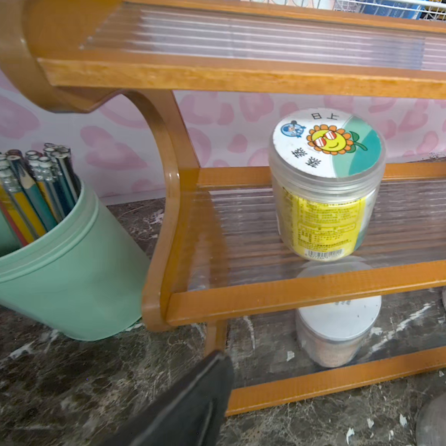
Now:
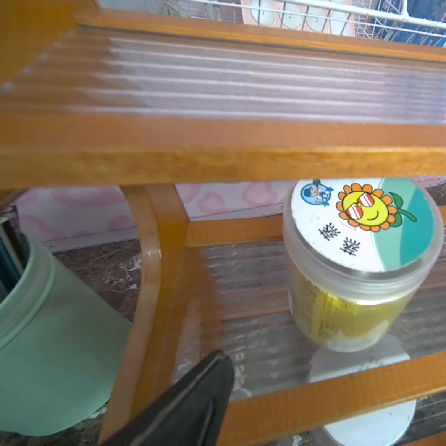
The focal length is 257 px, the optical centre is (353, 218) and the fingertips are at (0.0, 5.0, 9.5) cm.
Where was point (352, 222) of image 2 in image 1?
[317, 148]
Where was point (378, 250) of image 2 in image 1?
[333, 165]
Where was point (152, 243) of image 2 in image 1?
[172, 167]
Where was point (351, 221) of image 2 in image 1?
[316, 147]
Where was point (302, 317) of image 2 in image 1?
[287, 233]
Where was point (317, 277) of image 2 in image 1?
[289, 183]
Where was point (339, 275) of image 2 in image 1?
[303, 178]
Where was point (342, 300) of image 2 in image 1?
[309, 203]
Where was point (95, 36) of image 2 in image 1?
[134, 9]
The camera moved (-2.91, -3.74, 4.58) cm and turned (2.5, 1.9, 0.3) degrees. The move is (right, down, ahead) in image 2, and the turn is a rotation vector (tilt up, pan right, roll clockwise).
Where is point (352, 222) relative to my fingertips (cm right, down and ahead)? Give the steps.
Match in image 1: (317, 148)
Lens distortion: small, but non-square pixels can throw off triangulation
Estimated depth: about 12.3 cm
Right of the camera = (x - centre x) * depth / focal length = (352 - 353) * 12.3 / 257 = 0.0 cm
Down from the camera = (y - centre y) * depth / focal length = (222 - 218) * 12.3 / 257 = 0.2 cm
From the fingertips = (right, down, depth) - fingertips = (0.0, 0.2, 12.3) - (0.0, 5.0, 9.5) = (0.0, -4.8, 2.8) cm
Between the fingers? no
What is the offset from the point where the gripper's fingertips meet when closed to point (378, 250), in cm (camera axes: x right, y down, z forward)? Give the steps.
Match in image 1: (333, 165)
Lens distortion: small, but non-square pixels can throw off triangulation
Estimated depth: about 11.6 cm
Right of the camera = (x - centre x) * depth / focal length = (378 - 353) * 11.6 / 257 = 1.1 cm
Down from the camera = (y - centre y) * depth / focal length = (250 - 218) * 11.6 / 257 = 1.4 cm
From the fingertips = (right, down, depth) - fingertips = (1.1, 1.4, 11.6) - (0.0, 5.0, 9.5) = (1.1, -3.6, 2.1) cm
Between the fingers? no
